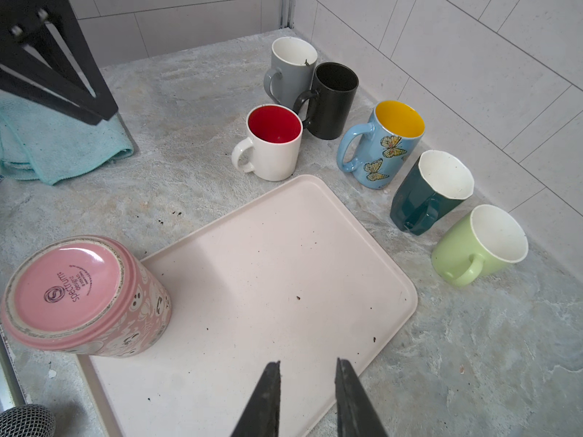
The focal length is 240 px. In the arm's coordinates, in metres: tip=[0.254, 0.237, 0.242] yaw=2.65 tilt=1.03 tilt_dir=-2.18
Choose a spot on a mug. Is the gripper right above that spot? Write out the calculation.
Mug: pixel (83, 299)
Going straight down, the gripper lands at: (268, 391)
Error right in the picture ~ -0.153 m
Error up in the picture ~ 0.055 m
Picture right, in the arm's axes = (cos(yaw), sin(yaw)) = (cos(2.65), sin(2.65)) = (-0.882, 0.472)
Picture up, in the arm's axes = (-sin(yaw), cos(yaw)) = (-0.472, -0.882)
Move = error right * picture right + error up * picture up = -0.153 * (-0.882, 0.472) + 0.055 * (-0.472, -0.882) = (0.109, -0.121) m
New position = tip + move = (0.254, 0.237) + (0.109, -0.121) = (0.363, 0.116) m
Length of the move = sqrt(0.109**2 + (-0.121)**2) = 0.163 m
Lined up (within 0.02 m)? 0.163 >= 0.02, so no
